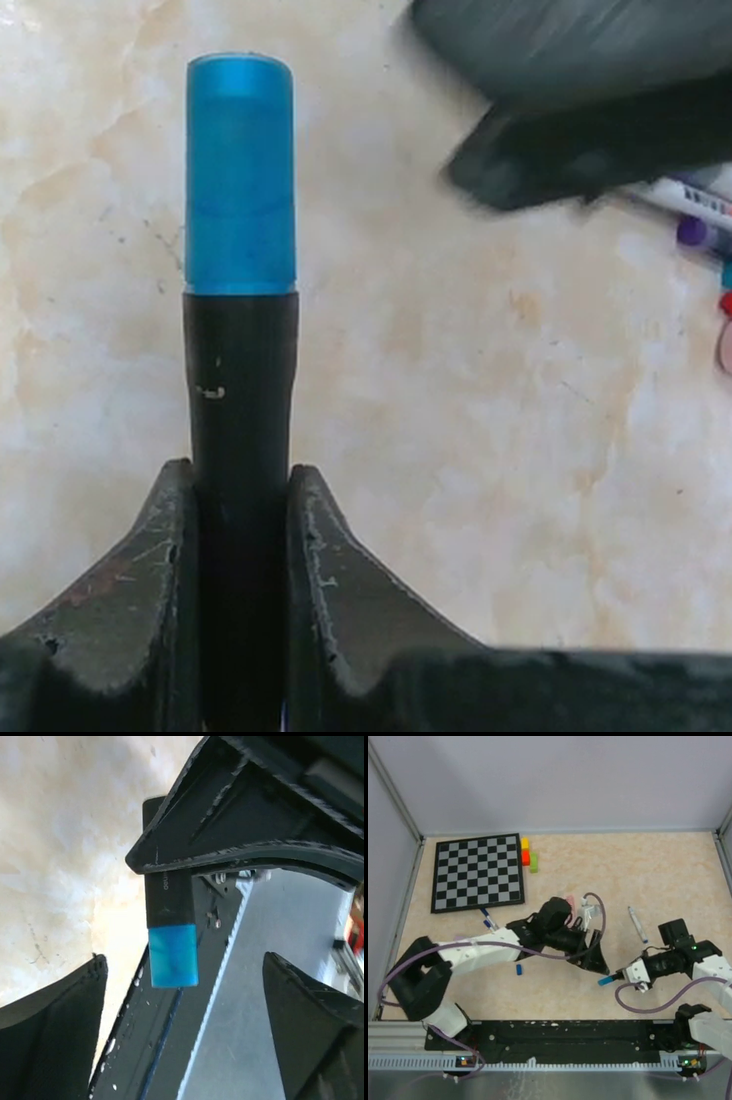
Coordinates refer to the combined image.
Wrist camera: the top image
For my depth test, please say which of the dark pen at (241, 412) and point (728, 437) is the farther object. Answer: point (728, 437)
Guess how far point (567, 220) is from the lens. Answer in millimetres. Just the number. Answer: 300
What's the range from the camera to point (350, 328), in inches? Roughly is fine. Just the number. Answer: 10
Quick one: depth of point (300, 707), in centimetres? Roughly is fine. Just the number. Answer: 9
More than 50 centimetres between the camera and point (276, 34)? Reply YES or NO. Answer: NO.
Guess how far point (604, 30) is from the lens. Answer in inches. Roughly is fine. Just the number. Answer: 3
